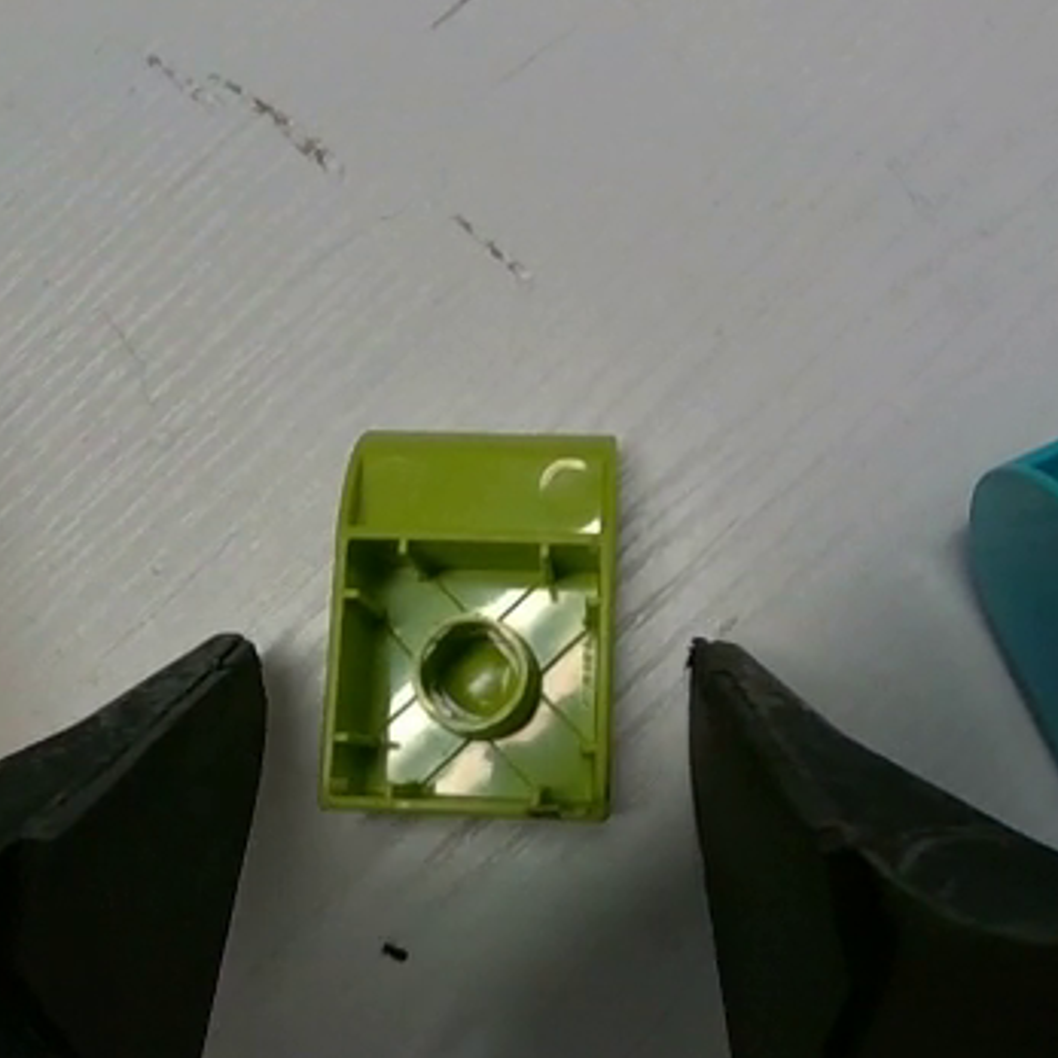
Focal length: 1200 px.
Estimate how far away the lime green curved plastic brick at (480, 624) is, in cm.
14.1
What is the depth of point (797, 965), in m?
0.090
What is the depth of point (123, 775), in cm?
9.8
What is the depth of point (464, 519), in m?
0.142
